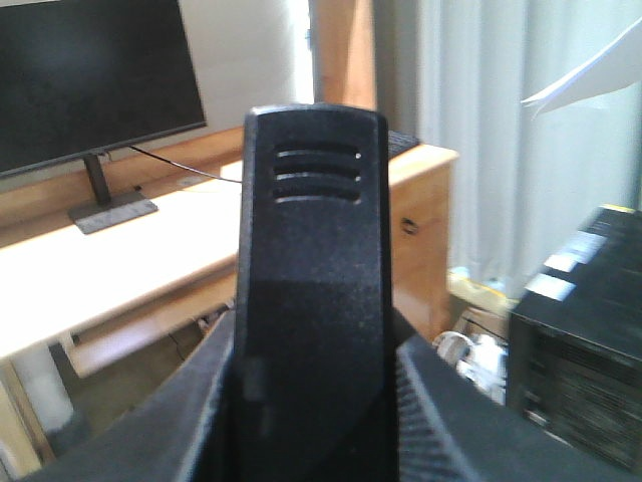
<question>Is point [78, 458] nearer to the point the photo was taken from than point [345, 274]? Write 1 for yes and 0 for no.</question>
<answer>1</answer>
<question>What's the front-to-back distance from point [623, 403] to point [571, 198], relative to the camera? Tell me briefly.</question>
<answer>The camera's distance to point [571, 198] is greater than its distance to point [623, 403] by 627mm.</answer>
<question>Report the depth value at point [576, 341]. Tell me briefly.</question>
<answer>Along the camera's viewing axis, point [576, 341] is 820mm out.</answer>
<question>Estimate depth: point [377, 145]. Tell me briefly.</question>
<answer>The estimated depth of point [377, 145] from the camera is 104mm.</answer>
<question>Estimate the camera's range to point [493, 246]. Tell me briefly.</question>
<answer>From the viewpoint of this photo, point [493, 246] is 1819mm away.</answer>
